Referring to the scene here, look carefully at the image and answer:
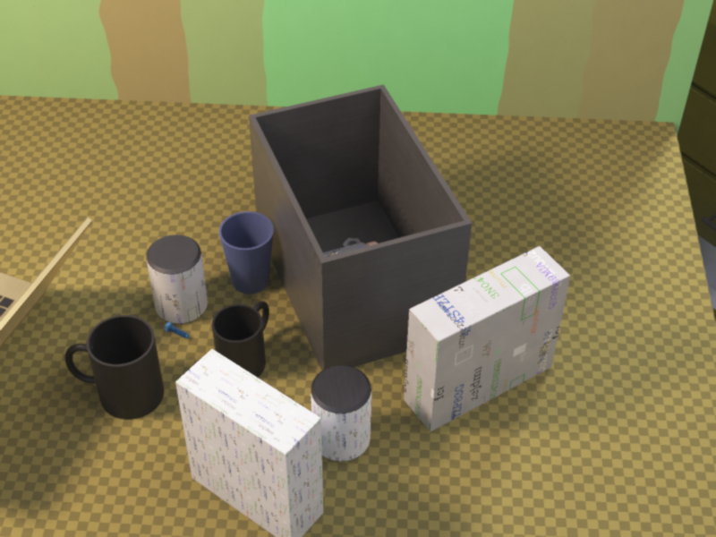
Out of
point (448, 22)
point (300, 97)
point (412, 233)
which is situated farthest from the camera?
point (300, 97)

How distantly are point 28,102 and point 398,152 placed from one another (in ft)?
2.308

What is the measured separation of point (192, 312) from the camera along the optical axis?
1.623 meters

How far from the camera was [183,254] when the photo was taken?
1.576 meters

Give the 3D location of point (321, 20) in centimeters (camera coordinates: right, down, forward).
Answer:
(-5.7, -39.1, 183.9)

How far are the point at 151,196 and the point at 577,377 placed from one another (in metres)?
0.710

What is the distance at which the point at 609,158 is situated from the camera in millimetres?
1884

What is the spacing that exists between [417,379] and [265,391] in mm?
247

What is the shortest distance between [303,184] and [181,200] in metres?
0.211

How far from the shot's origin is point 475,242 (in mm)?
1751

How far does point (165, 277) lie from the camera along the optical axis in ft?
5.125

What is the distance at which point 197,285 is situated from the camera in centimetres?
159.6

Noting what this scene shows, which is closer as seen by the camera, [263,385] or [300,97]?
[263,385]

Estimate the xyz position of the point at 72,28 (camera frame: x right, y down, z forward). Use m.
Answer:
(-0.458, -0.386, 1.875)

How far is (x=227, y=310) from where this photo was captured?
1547 millimetres

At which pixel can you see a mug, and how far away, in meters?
[242, 328], 1.579 meters

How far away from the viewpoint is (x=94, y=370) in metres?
1.472

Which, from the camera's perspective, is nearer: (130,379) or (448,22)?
(130,379)
